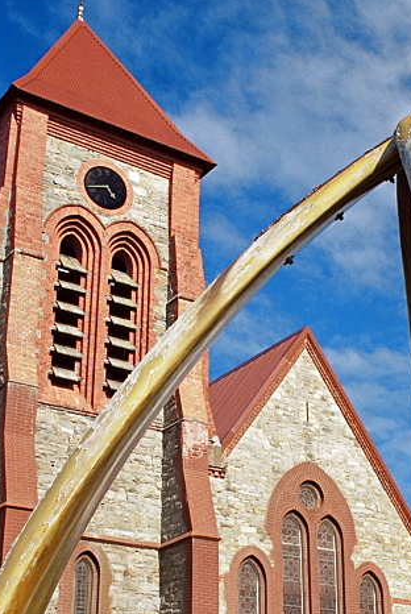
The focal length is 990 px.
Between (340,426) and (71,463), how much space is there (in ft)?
77.8

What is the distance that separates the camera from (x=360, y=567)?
1040 inches

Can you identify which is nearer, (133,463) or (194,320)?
(194,320)

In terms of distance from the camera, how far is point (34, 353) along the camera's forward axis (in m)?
24.4

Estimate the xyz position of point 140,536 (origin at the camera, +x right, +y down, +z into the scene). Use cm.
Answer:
(-158, 555, 2371)

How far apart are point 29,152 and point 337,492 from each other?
40.8 ft

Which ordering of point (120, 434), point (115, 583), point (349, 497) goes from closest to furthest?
point (120, 434) < point (115, 583) < point (349, 497)

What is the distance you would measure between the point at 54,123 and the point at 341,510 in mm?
13339

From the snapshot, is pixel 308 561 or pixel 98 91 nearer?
pixel 308 561

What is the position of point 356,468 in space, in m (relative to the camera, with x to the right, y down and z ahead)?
(4.31, 4.61, 27.85)

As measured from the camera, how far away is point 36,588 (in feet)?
16.3

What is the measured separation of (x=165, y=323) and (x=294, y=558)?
729 centimetres

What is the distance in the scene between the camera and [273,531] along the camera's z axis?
82.9 ft

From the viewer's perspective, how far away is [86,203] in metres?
27.7

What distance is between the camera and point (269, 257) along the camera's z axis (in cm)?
556

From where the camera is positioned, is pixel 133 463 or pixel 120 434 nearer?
pixel 120 434

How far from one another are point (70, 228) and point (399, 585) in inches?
528

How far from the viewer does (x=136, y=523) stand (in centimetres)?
2381

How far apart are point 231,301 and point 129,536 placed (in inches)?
747

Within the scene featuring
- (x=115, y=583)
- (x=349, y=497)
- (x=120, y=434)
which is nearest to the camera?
(x=120, y=434)

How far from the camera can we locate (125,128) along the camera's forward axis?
28895mm

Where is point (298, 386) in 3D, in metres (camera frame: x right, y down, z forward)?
(2.66, 2.28, 28.13)

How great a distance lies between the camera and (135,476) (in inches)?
960
